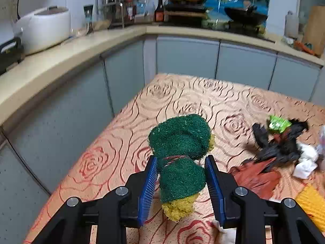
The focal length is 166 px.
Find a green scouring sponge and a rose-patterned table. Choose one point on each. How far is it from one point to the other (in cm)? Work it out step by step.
Green scouring sponge: at (179, 180), depth: about 10.1 cm
Rose-patterned table: at (174, 94), depth: about 40.1 cm
Gap across the image: about 10.1 cm
Depth gap = 40.1 - 10.1 = 30.0 cm
Distance = sqrt(gap across the image^2 + depth gap^2) = sqrt(10.1^2 + 30.0^2) = 31.7 cm
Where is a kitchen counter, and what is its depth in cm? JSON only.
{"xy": [46, 68], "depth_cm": 27.6}
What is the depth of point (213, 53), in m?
0.876
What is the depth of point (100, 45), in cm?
45.5
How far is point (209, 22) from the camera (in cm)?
110.7
